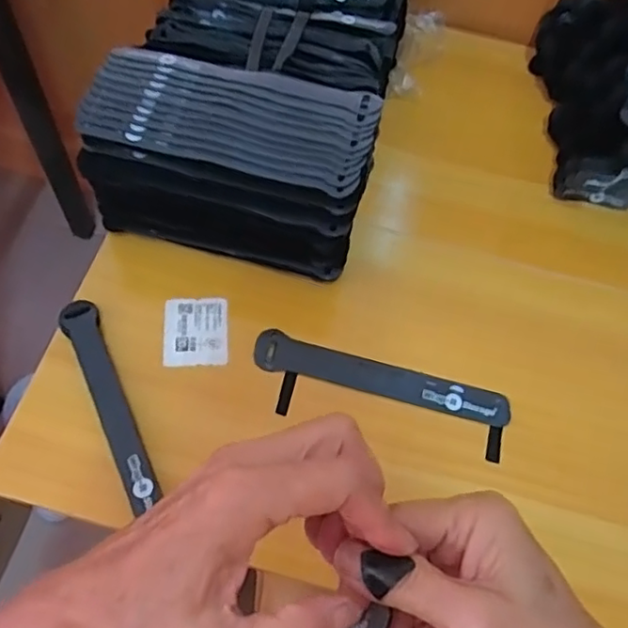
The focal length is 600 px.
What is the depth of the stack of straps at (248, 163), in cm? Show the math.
Endpoints: (76, 119), (364, 188)
True size: about 23.0 cm
Apparent size = sqrt((364 - 76)^2 + (188 - 119)^2) = 296 px
Distance = focal length * true size / apparent size = 600 * 23.0 / 296 = 46.6 cm
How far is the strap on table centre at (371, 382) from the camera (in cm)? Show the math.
Endpoints: (253, 359), (503, 431)
True size: about 19.9 cm
Apparent size = sqrt((503 - 253)^2 + (431 - 359)^2) = 260 px
Distance = focal length * true size / apparent size = 600 * 19.9 / 260 = 45.9 cm
